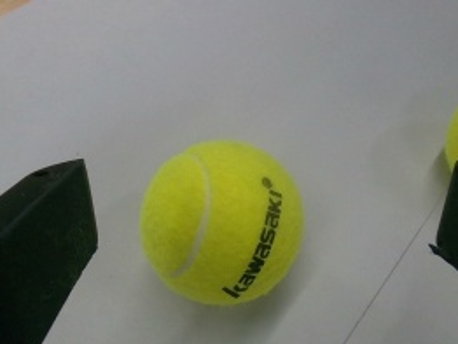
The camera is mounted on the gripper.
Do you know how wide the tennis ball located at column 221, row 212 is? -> 0.060 metres.
